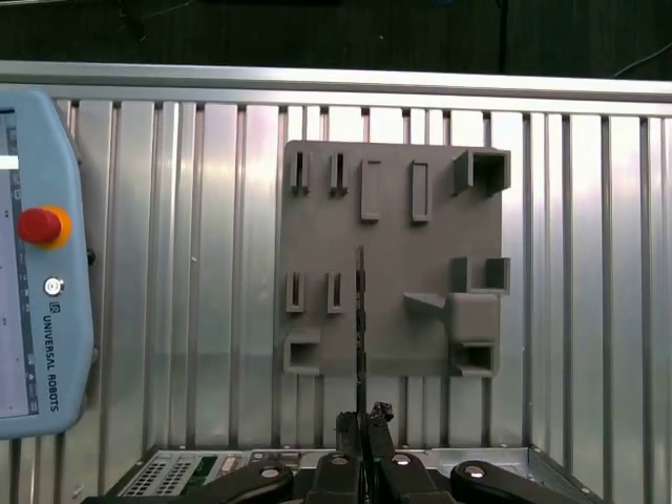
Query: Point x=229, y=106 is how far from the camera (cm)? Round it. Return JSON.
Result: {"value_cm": 40}
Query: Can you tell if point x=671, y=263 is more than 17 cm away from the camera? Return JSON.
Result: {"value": true}
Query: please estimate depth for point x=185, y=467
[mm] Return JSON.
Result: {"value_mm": 338}
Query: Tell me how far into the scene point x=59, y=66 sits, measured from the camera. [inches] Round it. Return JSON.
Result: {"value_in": 15}
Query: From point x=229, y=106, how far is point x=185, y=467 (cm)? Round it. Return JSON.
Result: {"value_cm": 32}
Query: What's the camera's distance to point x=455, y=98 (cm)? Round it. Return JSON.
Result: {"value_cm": 40}
